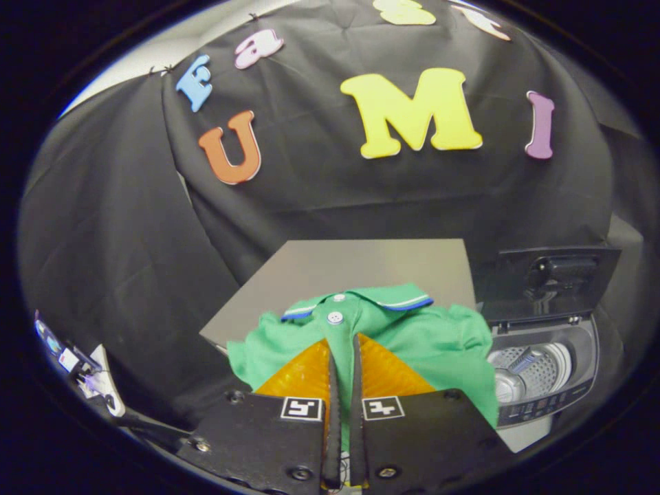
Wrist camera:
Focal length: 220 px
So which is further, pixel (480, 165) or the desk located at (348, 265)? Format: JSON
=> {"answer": "pixel (480, 165)"}
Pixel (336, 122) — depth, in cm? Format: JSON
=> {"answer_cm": 55.8}
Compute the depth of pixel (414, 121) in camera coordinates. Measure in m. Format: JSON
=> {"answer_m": 0.487}
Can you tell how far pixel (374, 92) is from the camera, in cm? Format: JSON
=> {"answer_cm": 45.9}
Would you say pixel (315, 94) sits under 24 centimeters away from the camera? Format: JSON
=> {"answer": false}
